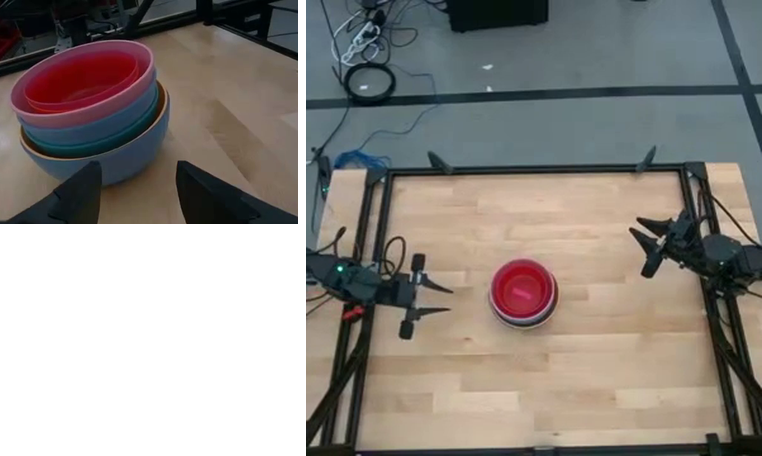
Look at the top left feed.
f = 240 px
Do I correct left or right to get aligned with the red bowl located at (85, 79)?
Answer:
left
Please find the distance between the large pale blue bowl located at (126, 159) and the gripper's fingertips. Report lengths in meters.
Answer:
0.098 metres
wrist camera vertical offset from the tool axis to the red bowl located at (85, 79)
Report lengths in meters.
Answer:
up by 0.011 metres
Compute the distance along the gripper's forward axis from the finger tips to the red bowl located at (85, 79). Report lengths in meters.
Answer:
0.213 metres
